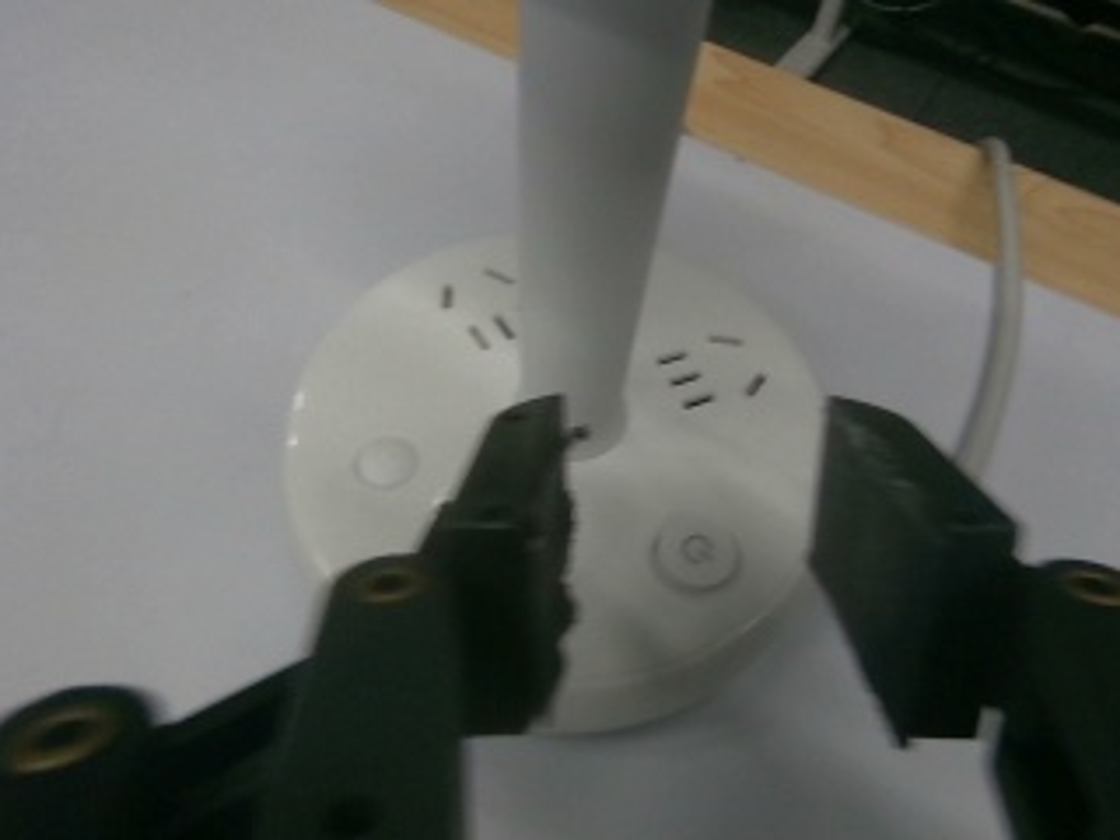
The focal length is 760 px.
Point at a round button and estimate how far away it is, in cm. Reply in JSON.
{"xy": [698, 554], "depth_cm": 14.4}
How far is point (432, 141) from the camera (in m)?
0.253
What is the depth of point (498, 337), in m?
0.169
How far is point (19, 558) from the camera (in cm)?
15.9
